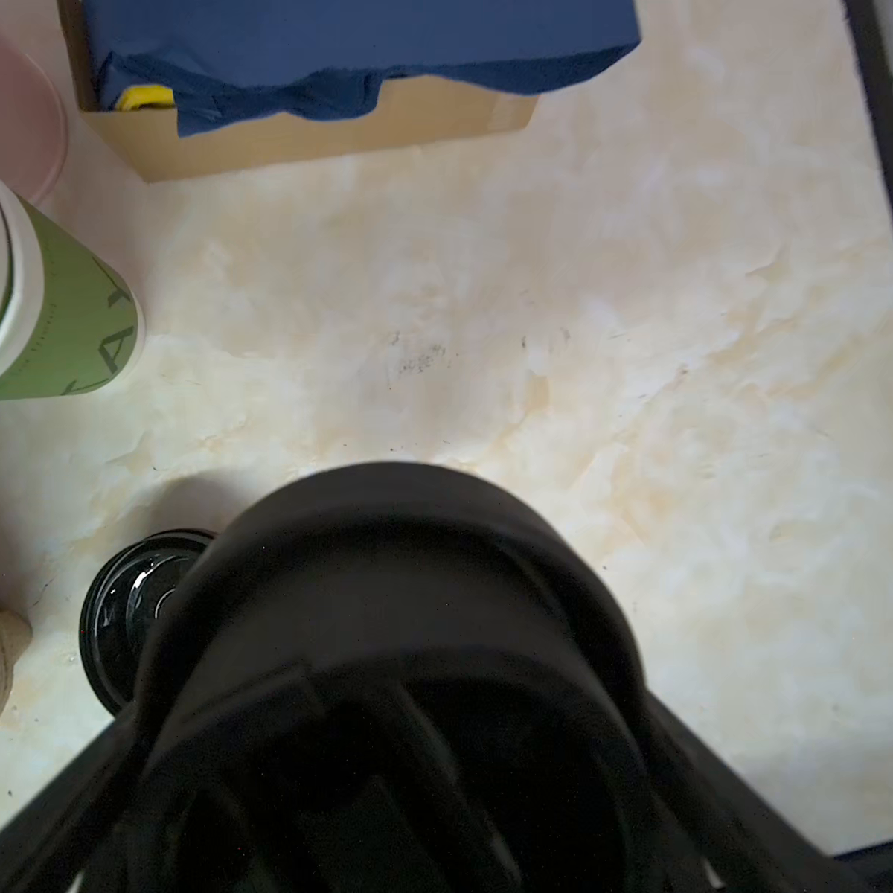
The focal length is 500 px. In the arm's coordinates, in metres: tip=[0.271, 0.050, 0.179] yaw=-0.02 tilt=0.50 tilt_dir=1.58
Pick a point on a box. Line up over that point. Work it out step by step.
Box: at (429, 109)
Spot straight below the gripper: (401, 545)
Error right in the picture ≈ 0.010 m
Error up in the picture ≈ 0.196 m
Picture right, in the arm's axes = (cos(yaw), sin(yaw)) = (cos(-0.02), sin(-0.02)) = (1.000, -0.020)
Picture up, in the arm's axes = (-sin(yaw), cos(yaw)) = (0.020, 1.000)
Move = error right · picture right + error up · picture up = 0.010 · (1.000, -0.020) + 0.196 · (0.020, 1.000) = (0.014, 0.196) m
Target = tip + move = (0.271, 0.050) + (0.014, 0.196) = (0.285, 0.246) m
Length of the move = √(0.014² + 0.196²) = 0.196 m
Already lined up (within 0.02 m)? 0.196 ≥ 0.02, so no
